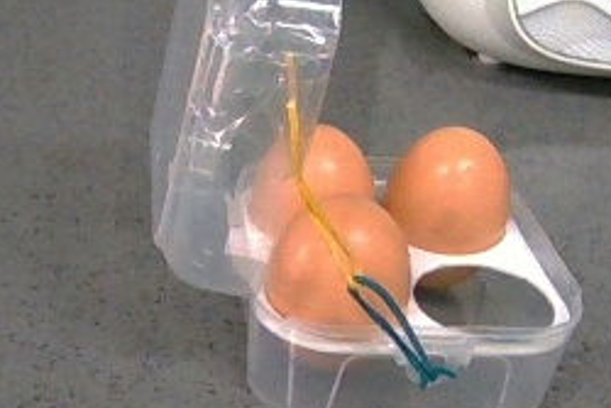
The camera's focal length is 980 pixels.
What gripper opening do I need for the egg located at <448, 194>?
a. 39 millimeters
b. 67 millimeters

a

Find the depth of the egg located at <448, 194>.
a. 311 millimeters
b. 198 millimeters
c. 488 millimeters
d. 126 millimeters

a

